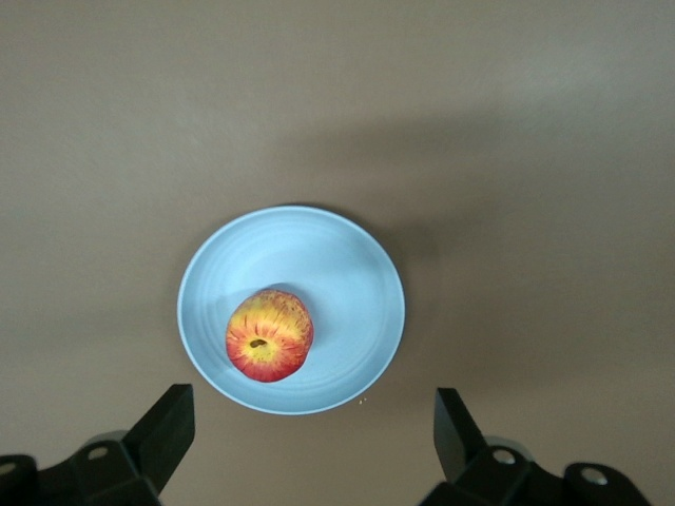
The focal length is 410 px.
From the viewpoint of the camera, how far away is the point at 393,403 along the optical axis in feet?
1.38

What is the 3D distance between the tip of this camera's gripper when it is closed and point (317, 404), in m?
0.24

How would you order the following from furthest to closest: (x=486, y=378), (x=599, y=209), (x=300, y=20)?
(x=486, y=378), (x=599, y=209), (x=300, y=20)

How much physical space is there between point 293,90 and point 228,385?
269 millimetres

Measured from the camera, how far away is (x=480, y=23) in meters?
0.33

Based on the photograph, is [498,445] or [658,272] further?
[658,272]

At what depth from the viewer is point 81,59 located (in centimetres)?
31.7

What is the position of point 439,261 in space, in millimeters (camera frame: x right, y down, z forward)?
(92, 4, 381)

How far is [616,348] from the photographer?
41.9 centimetres

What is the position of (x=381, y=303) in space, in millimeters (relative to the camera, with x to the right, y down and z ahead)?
(37, 42, 373)

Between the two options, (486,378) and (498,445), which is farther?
(486,378)

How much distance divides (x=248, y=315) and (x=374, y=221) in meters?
0.14

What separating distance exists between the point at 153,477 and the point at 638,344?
47.2 centimetres

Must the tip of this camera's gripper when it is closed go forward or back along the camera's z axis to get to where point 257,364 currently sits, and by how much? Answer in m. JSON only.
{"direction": "forward", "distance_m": 0.165}

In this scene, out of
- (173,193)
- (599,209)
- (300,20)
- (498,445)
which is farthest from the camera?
(599,209)

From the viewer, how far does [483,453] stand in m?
0.11

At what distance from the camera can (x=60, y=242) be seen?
13.96 inches

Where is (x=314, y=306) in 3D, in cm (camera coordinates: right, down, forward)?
(-2.4, 4.5, 37.8)

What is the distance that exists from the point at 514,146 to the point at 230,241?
0.26 m

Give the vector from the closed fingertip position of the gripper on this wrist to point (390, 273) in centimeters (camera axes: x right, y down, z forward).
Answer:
(5.4, -4.8, 19.4)

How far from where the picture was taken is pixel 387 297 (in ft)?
1.21

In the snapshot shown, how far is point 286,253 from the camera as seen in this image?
36.2 centimetres

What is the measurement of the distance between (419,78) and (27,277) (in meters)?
0.38

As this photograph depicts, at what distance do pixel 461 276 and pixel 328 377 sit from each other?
0.16m

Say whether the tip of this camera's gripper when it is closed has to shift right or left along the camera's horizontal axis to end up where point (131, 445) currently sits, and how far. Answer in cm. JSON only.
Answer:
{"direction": "left", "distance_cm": 4.9}

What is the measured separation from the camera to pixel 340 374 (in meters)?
0.39

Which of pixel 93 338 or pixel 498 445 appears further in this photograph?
pixel 93 338
